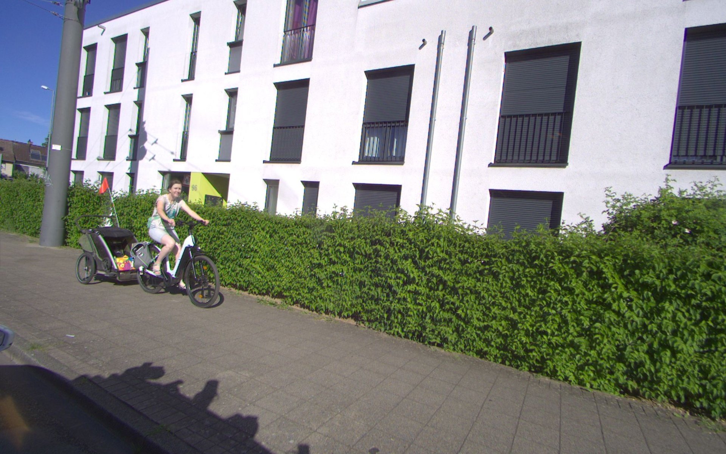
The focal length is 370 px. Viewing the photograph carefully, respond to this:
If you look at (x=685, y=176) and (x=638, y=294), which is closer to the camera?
(x=638, y=294)

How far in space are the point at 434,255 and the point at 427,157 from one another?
453cm

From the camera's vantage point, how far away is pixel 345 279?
5.56 metres

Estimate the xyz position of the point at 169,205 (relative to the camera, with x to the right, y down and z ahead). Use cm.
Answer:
(-307, -48, 586)

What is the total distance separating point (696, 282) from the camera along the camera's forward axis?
3469mm

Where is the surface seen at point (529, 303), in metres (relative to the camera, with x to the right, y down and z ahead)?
(1.87, 0.73, 4.23)

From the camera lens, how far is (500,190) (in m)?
7.98

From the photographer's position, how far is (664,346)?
3.64 meters

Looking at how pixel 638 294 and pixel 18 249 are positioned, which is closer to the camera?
pixel 638 294

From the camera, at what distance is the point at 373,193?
379 inches

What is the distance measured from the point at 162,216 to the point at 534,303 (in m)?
5.31

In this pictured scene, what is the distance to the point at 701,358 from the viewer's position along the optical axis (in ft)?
11.5

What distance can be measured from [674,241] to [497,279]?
6.74 feet

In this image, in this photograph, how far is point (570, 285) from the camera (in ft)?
13.1

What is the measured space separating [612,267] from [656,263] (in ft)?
1.18

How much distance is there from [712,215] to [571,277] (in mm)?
1876

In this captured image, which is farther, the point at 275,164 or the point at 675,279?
the point at 275,164

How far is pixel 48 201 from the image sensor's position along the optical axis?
969 cm

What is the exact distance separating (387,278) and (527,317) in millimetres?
1790

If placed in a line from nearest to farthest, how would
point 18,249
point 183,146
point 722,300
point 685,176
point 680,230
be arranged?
point 722,300, point 680,230, point 685,176, point 18,249, point 183,146

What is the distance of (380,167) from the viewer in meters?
9.36

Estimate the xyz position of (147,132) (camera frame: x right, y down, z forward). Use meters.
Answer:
(-8.55, -3.95, 14.70)

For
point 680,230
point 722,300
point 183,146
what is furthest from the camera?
point 183,146
